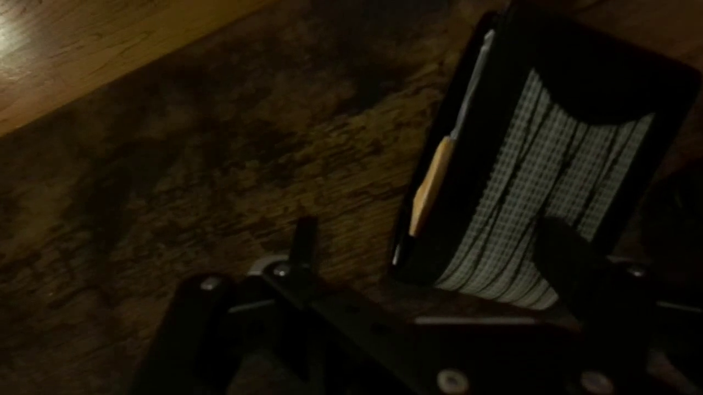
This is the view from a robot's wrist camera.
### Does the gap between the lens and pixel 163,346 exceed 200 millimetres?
Nope.

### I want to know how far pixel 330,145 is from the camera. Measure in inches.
That's 6.7 inches.

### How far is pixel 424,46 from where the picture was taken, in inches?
Around 6.3 inches.

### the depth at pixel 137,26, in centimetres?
Close to 84.7 centimetres.

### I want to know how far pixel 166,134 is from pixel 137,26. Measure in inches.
The distance is about 33.4 inches.

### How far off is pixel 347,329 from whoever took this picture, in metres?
About 0.085 metres from the camera.

